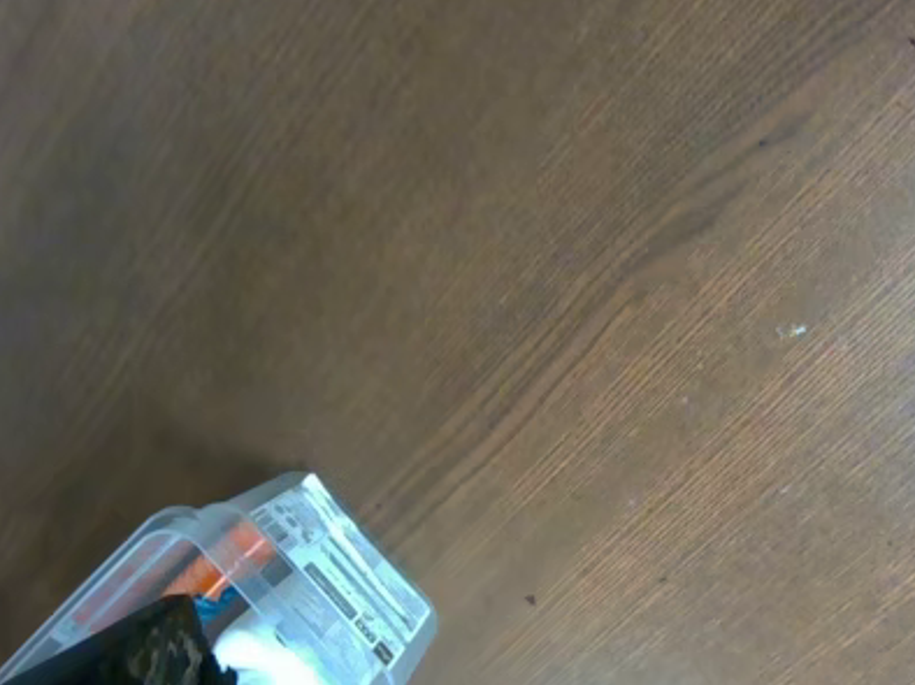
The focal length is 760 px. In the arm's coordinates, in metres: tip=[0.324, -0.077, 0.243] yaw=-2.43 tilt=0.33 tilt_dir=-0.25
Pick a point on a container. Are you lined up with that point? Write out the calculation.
Container: at (265, 551)
Going straight down, the gripper lands at: (676, 351)
Error right in the picture ≈ -0.169 m
Error up in the picture ≈ -0.084 m
Picture right, in the arm's axes = (cos(yaw), sin(yaw)) = (cos(-2.43), sin(-2.43)) = (-0.757, -0.653)
Picture up, in the arm's axes = (-sin(yaw), cos(yaw)) = (0.653, -0.757)
Move = error right * picture right + error up * picture up = -0.169 * (-0.757, -0.653) + (-0.084) * (0.653, -0.757) = (0.073, 0.174) m
Target = tip + move = (0.324, -0.077) + (0.073, 0.174) = (0.397, 0.097) m
Length of the move = sqrt(0.073^2 + 0.174^2) = 0.189 m
Lined up (within 0.02 m)? 0.189 >= 0.02, so no
